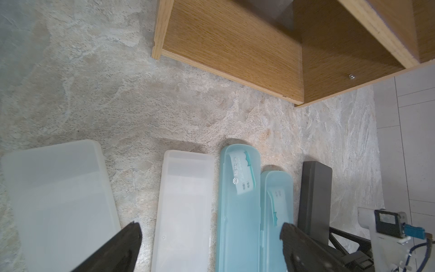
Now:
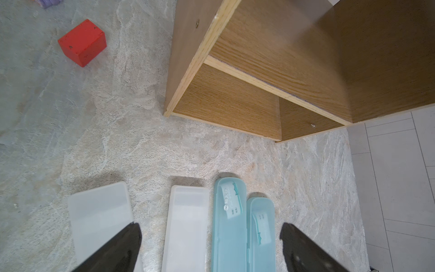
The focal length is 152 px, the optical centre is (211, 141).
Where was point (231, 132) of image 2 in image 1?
[242, 89]
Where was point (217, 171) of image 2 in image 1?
[225, 137]
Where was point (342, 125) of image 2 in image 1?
[400, 69]
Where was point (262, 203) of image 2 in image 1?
[278, 177]
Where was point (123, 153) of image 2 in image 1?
[95, 103]
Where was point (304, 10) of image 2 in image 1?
out of view
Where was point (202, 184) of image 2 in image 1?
[206, 152]
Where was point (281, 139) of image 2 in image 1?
[304, 101]
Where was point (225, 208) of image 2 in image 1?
[234, 181]
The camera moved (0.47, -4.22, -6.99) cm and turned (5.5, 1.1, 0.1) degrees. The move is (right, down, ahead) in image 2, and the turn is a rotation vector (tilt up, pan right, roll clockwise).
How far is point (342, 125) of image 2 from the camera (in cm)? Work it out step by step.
In image 1: (400, 69)
Lens distortion: small
Without the rotation = (400, 69) rotated by (-5.5, -1.1, -0.1) degrees = (386, 87)
Disparity in x = 386 − 342 = 44 px
Pixels from centre = 386 − 211 = 175 px
Depth = (focal length × move right − pixels from centre × move ahead) / disparity = (152 × 0.47 − 175 × (-6.99)) / 44 = (71.44 − (-1223.25)) / 44 = 1294.69 / 44 = 29.4 cm
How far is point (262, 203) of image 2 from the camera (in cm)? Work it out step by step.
In image 1: (278, 177)
Lens distortion: small, but non-square pixels can throw off triangulation
Depth ≈ 34.6 cm
